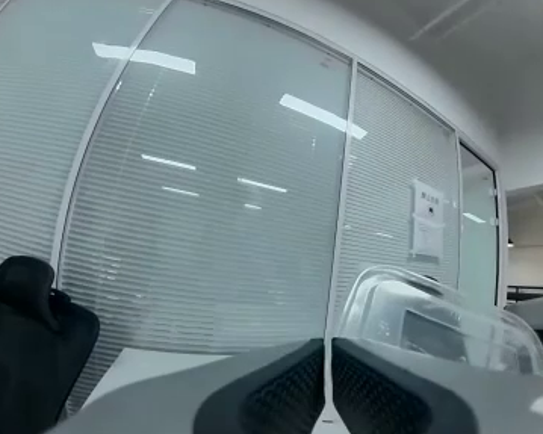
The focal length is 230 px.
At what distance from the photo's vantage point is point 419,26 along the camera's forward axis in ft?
4.782

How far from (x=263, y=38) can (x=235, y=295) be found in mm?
1255

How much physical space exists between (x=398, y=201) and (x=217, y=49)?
124.0cm

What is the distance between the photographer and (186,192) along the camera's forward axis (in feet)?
2.825

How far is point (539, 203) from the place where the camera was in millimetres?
3059

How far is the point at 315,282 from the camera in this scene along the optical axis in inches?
37.41

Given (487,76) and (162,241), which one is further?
(487,76)

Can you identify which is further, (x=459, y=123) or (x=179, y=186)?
(x=459, y=123)

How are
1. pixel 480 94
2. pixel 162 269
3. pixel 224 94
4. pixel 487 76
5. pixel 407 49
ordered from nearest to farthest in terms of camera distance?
pixel 162 269 < pixel 224 94 < pixel 407 49 < pixel 487 76 < pixel 480 94

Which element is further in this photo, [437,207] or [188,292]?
[437,207]

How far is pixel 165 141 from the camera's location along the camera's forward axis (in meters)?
0.862

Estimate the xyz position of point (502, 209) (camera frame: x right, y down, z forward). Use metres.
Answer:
(2.484, -0.120, 1.680)

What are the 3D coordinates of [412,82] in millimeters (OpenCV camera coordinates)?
(1039, -1092, 1417)

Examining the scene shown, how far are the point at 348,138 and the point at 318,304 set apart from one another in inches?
33.57

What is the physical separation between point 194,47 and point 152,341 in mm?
1223

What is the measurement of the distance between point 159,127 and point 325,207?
76.9cm

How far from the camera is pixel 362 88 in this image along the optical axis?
1217 millimetres

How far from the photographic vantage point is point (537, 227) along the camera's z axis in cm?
302.5

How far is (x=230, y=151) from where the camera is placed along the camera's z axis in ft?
3.049

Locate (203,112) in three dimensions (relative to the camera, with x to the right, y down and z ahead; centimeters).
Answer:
(-29.2, -42.6, 91.9)

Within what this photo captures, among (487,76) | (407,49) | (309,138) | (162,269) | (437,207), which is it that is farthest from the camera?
(487,76)

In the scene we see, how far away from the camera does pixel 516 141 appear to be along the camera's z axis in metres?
1.657

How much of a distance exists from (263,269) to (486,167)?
258.4 cm
